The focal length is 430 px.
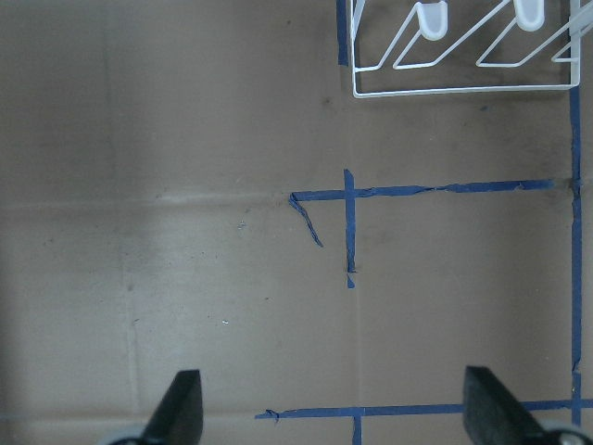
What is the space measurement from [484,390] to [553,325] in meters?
0.398

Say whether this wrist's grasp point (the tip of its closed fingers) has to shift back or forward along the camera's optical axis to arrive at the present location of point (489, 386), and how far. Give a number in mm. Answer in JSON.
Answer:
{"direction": "back", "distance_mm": 30}

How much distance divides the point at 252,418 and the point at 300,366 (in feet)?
0.265

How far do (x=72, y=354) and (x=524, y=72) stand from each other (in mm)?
576

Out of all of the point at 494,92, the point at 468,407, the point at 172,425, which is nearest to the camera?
the point at 172,425

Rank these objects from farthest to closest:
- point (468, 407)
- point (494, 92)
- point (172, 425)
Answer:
point (494, 92), point (468, 407), point (172, 425)

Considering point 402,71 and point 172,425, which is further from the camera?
point 402,71

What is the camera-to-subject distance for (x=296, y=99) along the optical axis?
0.453 meters

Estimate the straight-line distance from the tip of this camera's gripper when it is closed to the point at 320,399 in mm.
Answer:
343

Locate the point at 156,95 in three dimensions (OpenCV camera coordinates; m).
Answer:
(-0.156, -0.133, 0.458)

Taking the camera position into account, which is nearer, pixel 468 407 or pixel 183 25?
pixel 468 407

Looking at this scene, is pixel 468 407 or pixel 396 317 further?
pixel 396 317

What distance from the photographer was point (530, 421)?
112mm

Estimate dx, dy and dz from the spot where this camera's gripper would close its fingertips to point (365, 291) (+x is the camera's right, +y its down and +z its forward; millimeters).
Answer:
(58, 18, 304)

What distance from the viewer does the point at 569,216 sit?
451mm

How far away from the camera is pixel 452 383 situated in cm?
46.7

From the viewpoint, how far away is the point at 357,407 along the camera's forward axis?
0.472m

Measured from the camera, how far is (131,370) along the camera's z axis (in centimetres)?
47.9

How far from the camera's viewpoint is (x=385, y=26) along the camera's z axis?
444 mm

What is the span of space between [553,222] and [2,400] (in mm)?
644

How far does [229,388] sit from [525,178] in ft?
1.289

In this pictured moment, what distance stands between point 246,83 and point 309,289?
0.230m

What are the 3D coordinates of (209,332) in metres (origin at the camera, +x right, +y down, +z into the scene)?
(-0.101, 0.124, 0.473)

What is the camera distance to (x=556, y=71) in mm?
441

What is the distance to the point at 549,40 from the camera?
428 mm

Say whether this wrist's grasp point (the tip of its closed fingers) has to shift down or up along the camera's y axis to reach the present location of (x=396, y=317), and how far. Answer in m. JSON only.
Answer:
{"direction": "down", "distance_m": 0.046}

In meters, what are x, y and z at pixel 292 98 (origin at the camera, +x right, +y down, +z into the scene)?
(-0.010, -0.128, 0.453)
